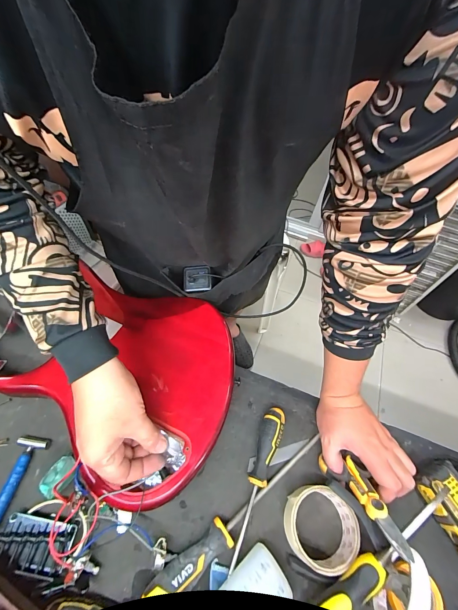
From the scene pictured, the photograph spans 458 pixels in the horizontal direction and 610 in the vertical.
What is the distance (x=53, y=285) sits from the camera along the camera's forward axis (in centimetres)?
28.0

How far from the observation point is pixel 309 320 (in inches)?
53.62

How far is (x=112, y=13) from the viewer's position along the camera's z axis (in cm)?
14.4

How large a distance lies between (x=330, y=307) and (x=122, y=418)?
28.5cm

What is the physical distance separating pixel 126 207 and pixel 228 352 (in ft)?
0.85

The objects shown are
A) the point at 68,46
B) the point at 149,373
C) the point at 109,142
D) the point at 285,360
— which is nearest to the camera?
the point at 68,46

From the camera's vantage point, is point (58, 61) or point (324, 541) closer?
point (58, 61)

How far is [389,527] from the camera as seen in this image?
31.8 centimetres

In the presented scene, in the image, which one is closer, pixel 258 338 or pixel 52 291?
pixel 52 291

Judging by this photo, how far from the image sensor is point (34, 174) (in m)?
0.30

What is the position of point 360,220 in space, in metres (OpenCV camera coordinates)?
(0.131, -0.084, 0.267)

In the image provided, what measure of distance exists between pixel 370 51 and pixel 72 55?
17.5 centimetres

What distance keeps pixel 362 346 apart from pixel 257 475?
0.23m

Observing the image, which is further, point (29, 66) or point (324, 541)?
point (324, 541)

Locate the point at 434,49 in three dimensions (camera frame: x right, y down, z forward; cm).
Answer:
(12.1, -15.1, 15.9)

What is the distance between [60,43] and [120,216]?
16.5 centimetres

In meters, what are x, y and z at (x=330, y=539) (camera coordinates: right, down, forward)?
(0.137, 0.318, 0.365)

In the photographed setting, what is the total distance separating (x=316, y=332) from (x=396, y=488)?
1.01 metres

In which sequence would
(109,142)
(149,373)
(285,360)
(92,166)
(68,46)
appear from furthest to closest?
(285,360) > (149,373) > (92,166) > (109,142) > (68,46)

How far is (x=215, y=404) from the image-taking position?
1.263 ft

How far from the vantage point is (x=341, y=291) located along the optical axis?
338 mm

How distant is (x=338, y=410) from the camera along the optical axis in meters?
0.41

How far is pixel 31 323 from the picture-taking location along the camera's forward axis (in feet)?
0.90
